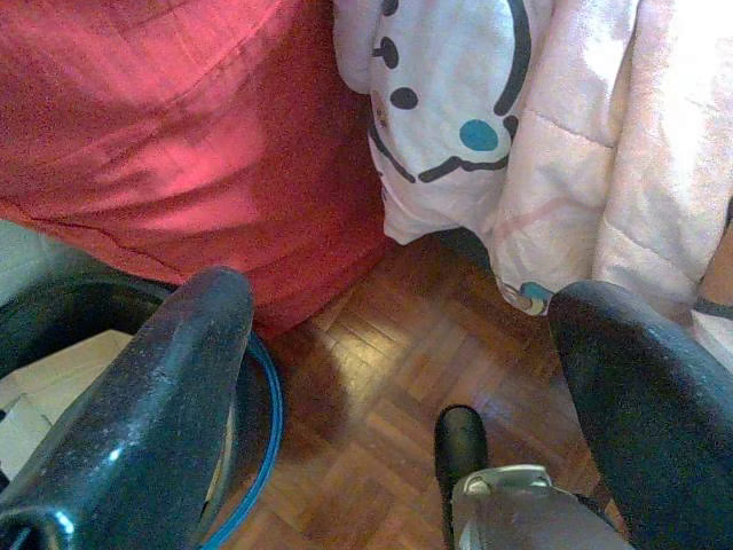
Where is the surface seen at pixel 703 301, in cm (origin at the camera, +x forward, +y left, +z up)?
(27.0, -19.9, -1.7)

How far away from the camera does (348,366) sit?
27.10 inches

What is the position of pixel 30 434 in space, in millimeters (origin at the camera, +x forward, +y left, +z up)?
(502, 364, -176)

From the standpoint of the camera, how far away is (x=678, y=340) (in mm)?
72

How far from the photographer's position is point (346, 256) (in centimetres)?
59.9

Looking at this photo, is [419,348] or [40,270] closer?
[40,270]

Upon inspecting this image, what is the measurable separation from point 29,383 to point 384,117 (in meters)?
0.468

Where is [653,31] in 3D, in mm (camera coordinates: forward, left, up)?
(246, -154, 129)

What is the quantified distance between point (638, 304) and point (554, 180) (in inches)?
9.85

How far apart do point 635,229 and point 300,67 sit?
0.264m

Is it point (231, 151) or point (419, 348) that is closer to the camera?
point (231, 151)

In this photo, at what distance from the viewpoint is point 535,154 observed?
1.006ft

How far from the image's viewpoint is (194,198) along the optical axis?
346 mm

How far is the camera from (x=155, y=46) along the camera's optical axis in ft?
0.742

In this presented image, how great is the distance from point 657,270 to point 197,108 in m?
0.302

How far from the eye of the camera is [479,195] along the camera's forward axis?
15.35 inches

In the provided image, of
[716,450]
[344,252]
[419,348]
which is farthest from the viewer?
[419,348]

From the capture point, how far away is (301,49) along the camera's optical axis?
34.4cm

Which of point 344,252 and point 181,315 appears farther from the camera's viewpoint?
point 344,252

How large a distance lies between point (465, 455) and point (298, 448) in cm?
23.8

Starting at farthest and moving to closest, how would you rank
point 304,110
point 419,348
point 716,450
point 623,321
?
1. point 419,348
2. point 304,110
3. point 623,321
4. point 716,450

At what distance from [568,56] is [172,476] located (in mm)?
289

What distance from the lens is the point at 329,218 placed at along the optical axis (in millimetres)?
523
